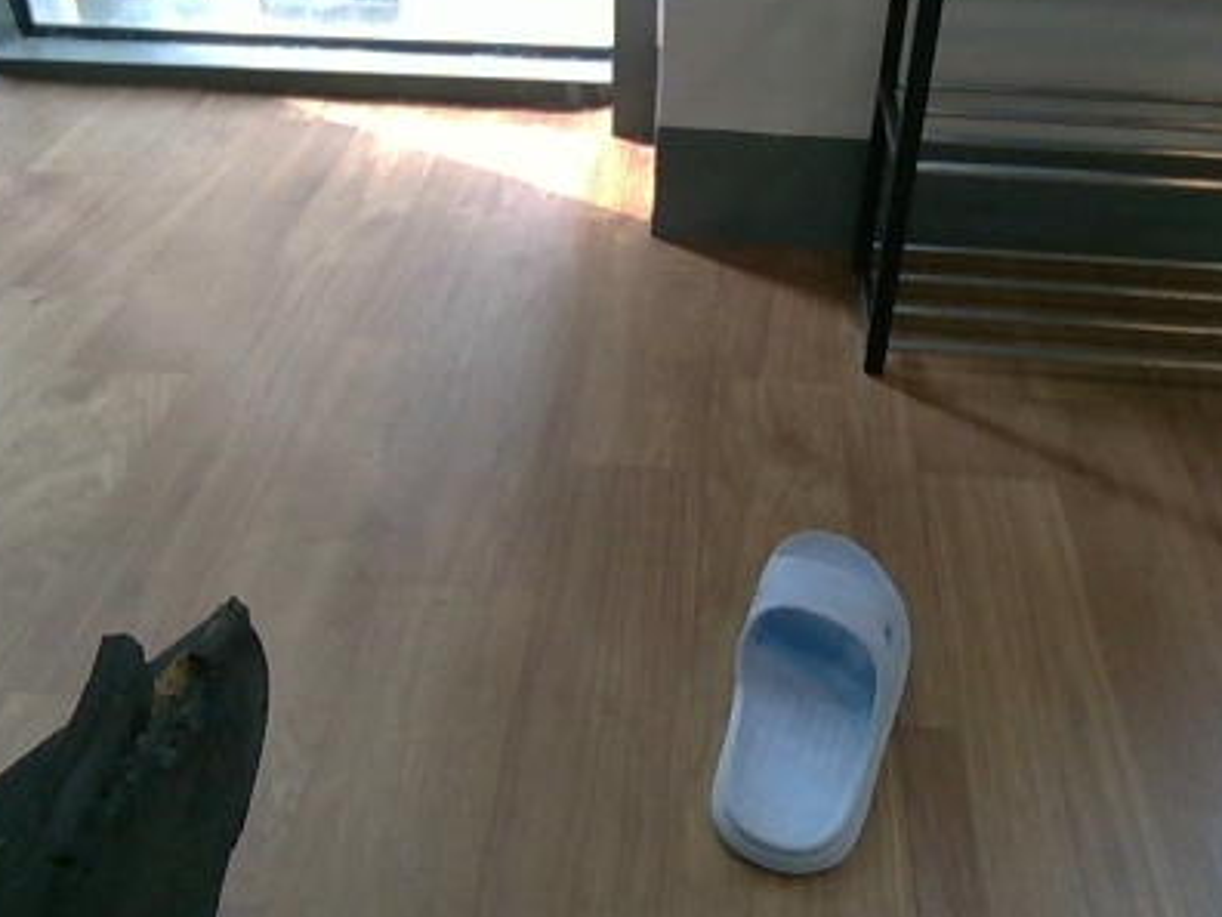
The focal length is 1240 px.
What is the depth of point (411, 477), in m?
0.908
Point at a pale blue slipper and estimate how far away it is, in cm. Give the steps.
Location: (825, 637)
Opposite edges: (734, 682), (889, 726)
Span in the image = √((889 - 734)² + (726 - 682)²) = 161 px
Physical span ≈ 9.3 cm
Distance from the camera = focal length · physical span / span in the image = 1240 · 9.3 / 161 = 71.6 cm
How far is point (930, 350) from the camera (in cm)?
107.5
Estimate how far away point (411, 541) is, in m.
0.849
